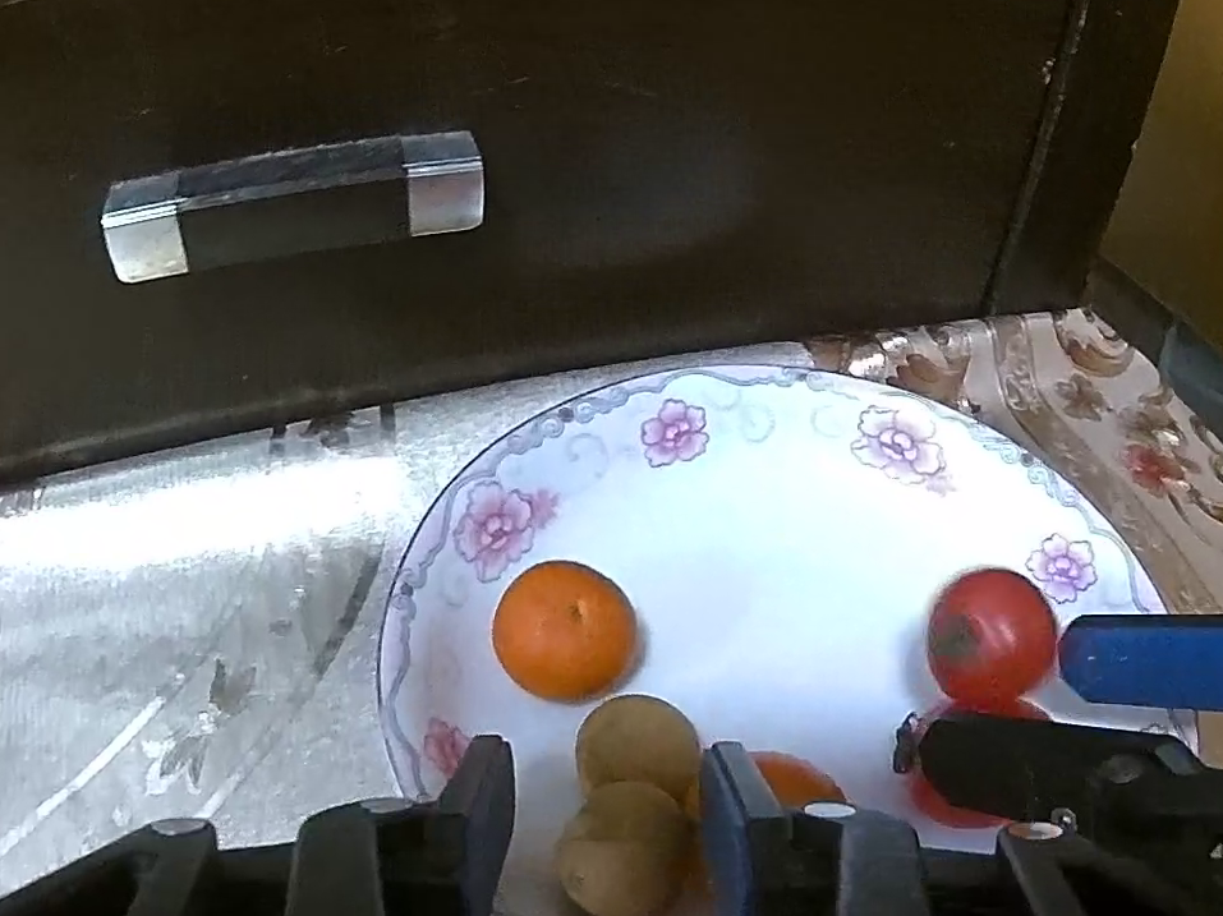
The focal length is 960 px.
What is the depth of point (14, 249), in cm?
19.7
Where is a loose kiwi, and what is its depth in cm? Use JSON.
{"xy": [624, 852], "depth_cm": 16.4}
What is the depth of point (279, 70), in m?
0.192
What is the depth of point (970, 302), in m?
0.312
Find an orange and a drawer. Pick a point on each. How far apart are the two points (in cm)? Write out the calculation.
Orange: at (566, 629), depth ~ 20.1 cm
Drawer: at (346, 141), depth ~ 21.0 cm
Offset in the image plane ~ 12.7 cm
Depth offset = 21.0 - 20.1 = 0.9 cm
Total distance = sqrt(offset in the image plane**2 + depth offset**2) = sqrt(12.7**2 + 0.9**2) = 12.7 cm
